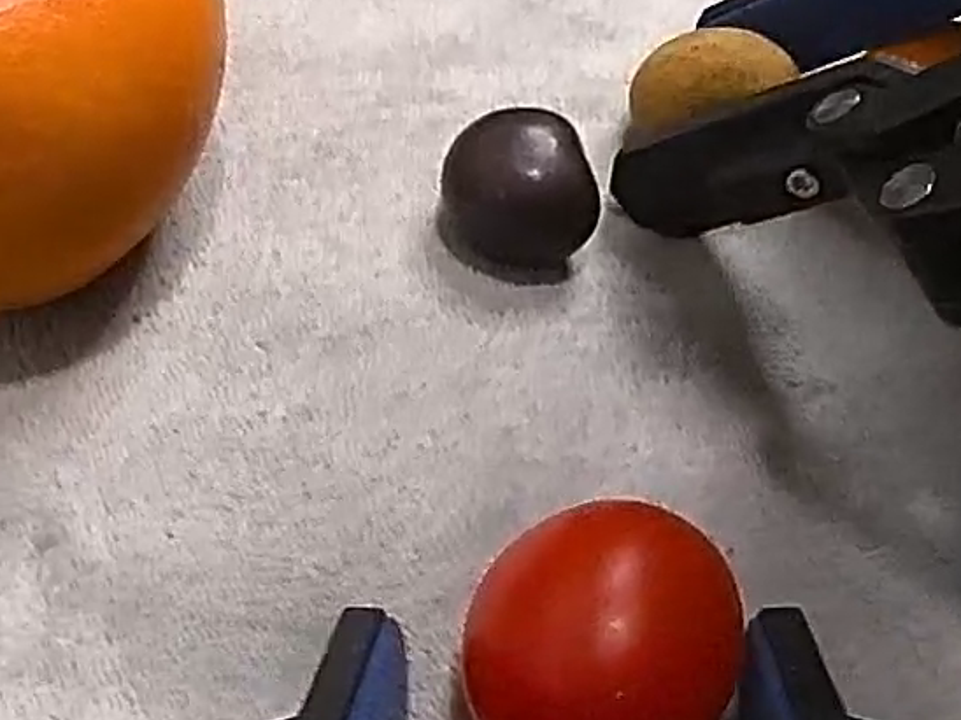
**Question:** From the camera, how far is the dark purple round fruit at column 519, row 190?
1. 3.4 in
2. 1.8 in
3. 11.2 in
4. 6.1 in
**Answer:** 4

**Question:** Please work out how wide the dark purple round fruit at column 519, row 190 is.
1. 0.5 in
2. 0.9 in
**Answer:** 2

